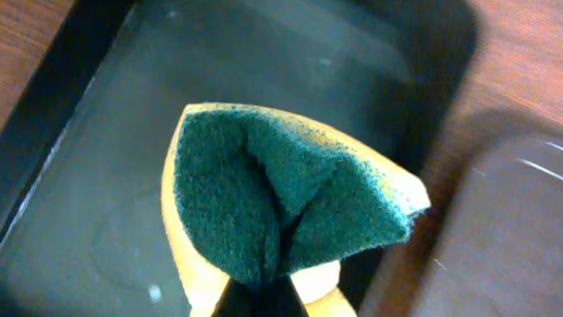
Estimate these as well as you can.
**Pixel [315, 240] and pixel [28, 273]: which is further from the camera?**
pixel [28, 273]

**Work out how far pixel [531, 198] is from the camera's viewpoint. I need it in centimeters. Number only.**
23.0

**How far is the black tray located at [44, 153] from where the picture was taken, in centimeters? Number only.**
18.3

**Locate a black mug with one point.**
No black mug in view

**Estimate how far pixel [550, 186] lies from the sponge located at [284, 202] in the physical scene. I need it in centimeters. Number only.**
22.0

